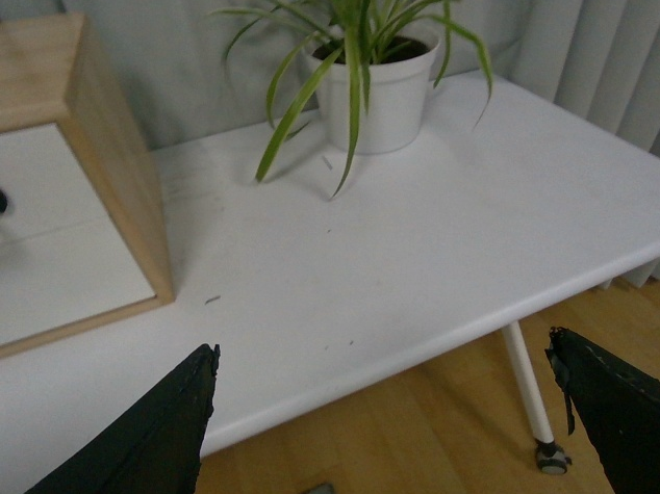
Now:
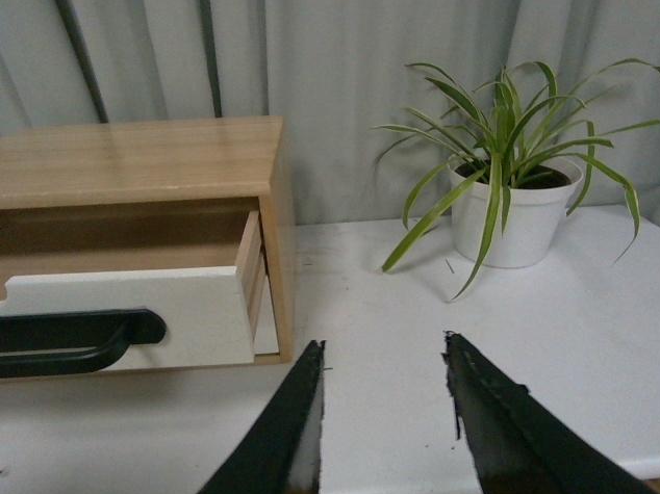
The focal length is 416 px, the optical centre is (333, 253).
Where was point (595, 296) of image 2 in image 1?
[467, 165]
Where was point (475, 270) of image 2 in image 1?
[349, 161]
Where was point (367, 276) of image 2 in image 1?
[242, 190]
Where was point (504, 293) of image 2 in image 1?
[383, 179]
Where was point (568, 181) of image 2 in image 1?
[427, 49]
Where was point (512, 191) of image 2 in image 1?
[371, 69]
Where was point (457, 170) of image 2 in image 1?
[315, 53]
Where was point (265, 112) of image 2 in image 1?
[61, 11]
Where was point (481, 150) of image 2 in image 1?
[337, 27]
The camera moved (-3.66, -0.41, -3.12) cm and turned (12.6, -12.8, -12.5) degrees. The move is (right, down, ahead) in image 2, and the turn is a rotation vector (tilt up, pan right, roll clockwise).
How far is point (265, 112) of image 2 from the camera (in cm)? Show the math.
Same point in image 1: (61, 11)
Lens distortion: small
Without the rotation = (61, 11) rotated by (-12.6, 12.8, 12.5) degrees = (234, 103)
Parallax in x = 234 - 265 = -31 px
Pixels from centre = 234 - 333 = -99 px
Depth = (focal length * move right - pixels from centre * move ahead) / parallax = (416 * (-3.66) - (-99) * (-3.12)) / (-31) = (-1522.56 - 308.88) / (-31) = -1831.44 / (-31) = 59.1 cm
